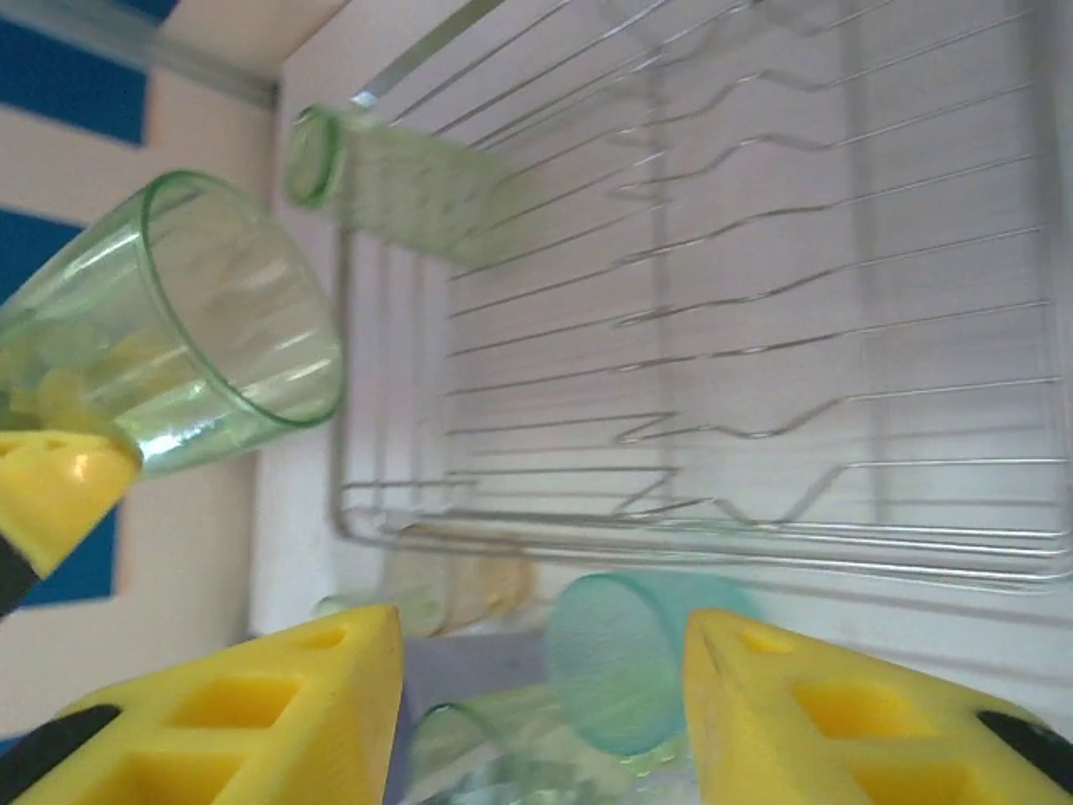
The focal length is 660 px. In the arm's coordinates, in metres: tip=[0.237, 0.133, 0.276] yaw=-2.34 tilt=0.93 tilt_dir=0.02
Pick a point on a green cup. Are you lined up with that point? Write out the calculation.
Green cup: at (173, 334)
Where the gripper would land if it went straight down: (963, 540)
Offset right in the image: about -0.125 m
Offset up in the image: about 0.063 m
Image right, in the arm's axes = (cos(yaw), sin(yaw)) = (cos(-2.34), sin(-2.34)) = (-0.696, -0.718)
Image up, in the arm's axes = (-sin(yaw), cos(yaw)) = (0.718, -0.696)
Move = offset right * image right + offset up * image up = -0.125 * (-0.696, -0.718) + 0.063 * (0.718, -0.696) = (0.132, 0.046) m
New position = tip + move = (0.237, 0.133) + (0.132, 0.046) = (0.369, 0.179) m
Length of the move = sqrt(0.132^2 + 0.046^2) = 0.140 m
Lined up (within 0.02 m)? 0.140 >= 0.02, so no
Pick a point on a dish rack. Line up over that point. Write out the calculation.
Dish rack: at (761, 334)
Where the gripper would land if it went straight down: (963, 540)
Offset right in the image: about -0.087 m
Offset up in the image: about 0.105 m
Image right, in the arm's axes = (cos(yaw), sin(yaw)) = (cos(-2.34), sin(-2.34)) = (-0.696, -0.718)
Image up, in the arm's axes = (-sin(yaw), cos(yaw)) = (0.718, -0.696)
Move = offset right * image right + offset up * image up = -0.087 * (-0.696, -0.718) + 0.105 * (0.718, -0.696) = (0.136, -0.011) m
New position = tip + move = (0.237, 0.133) + (0.136, -0.011) = (0.373, 0.122) m
Length of the move = sqrt(0.136^2 + (-0.011)^2) = 0.136 m
Lined up already (within 0.02 m)? 0.136 >= 0.02, so no
